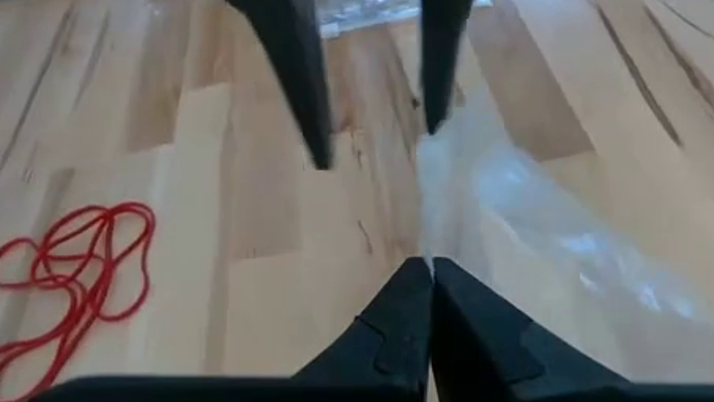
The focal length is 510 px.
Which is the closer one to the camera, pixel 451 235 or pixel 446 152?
pixel 451 235

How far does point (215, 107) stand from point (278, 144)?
6.8 cm

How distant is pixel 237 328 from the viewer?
26.5 centimetres

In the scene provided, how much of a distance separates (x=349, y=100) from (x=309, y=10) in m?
0.187

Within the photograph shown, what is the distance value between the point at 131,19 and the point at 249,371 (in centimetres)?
37.0

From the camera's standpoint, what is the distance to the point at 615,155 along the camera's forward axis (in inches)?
11.19

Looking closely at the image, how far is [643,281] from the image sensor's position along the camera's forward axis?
0.237 m

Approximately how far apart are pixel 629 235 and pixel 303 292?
0.171 metres

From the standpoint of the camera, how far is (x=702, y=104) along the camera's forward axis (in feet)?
0.965

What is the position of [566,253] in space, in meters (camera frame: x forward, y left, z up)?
(0.247, -0.104, -0.026)

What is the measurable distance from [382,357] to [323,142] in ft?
0.349

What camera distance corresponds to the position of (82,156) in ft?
1.211

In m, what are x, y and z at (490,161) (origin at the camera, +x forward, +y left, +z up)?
(0.297, -0.079, 0.023)

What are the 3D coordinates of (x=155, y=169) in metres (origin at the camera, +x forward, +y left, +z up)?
(0.347, 0.134, 0.021)

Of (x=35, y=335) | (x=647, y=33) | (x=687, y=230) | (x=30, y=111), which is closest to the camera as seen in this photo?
(x=687, y=230)

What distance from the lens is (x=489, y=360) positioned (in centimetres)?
6.3

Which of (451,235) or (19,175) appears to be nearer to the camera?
(451,235)

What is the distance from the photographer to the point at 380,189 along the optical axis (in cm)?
30.1

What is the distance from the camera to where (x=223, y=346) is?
0.260m

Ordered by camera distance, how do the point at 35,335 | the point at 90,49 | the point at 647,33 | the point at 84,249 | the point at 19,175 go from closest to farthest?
the point at 35,335 < the point at 84,249 < the point at 647,33 < the point at 19,175 < the point at 90,49

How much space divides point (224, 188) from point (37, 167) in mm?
152

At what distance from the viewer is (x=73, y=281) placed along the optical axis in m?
0.303

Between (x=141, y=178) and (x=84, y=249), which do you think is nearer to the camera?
(x=84, y=249)
